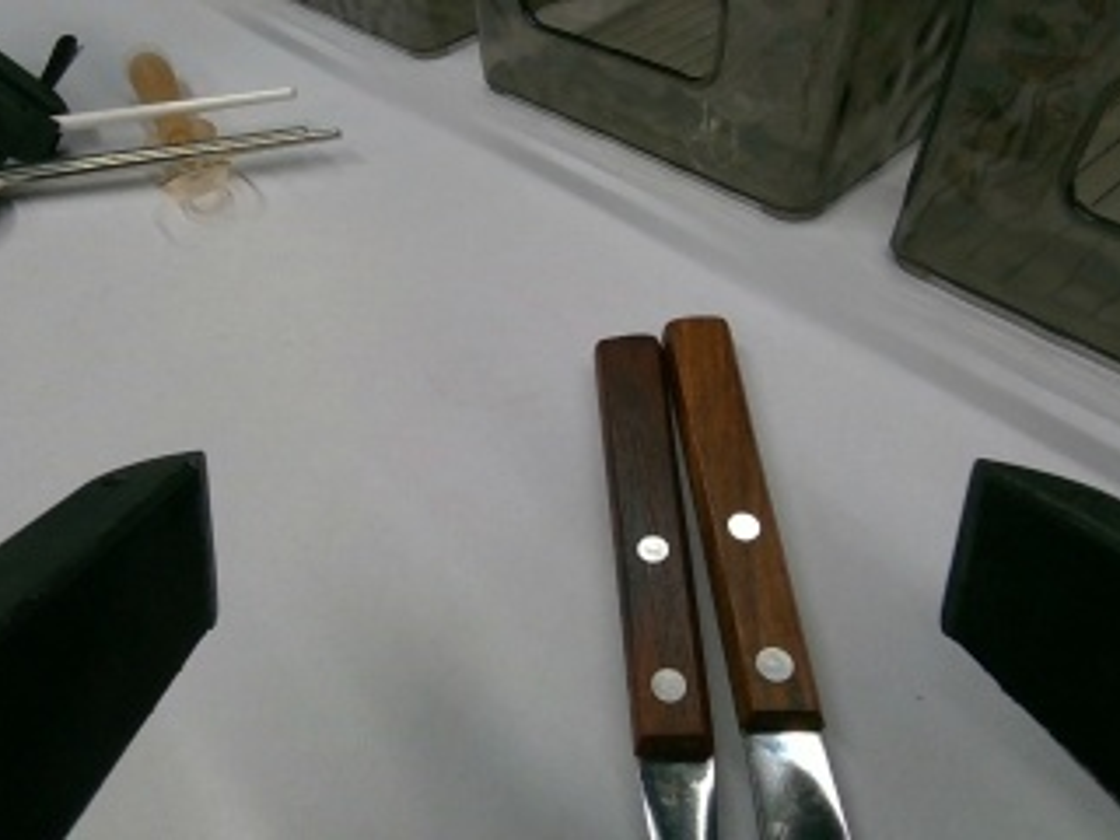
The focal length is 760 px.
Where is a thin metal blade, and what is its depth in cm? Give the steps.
Location: (792, 796)
Endpoints: (757, 794), (832, 781)
Span in pixels = sqrt((832 - 757)^2 + (794 - 781)^2) = 76 px
Physical span ≈ 1.2 cm
Distance from the camera = focal length * physical span / span in pixels = 760 * 1.2 / 76 = 12.0 cm
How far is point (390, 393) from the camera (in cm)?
19.3
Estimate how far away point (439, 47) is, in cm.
32.1
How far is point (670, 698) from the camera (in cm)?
12.5
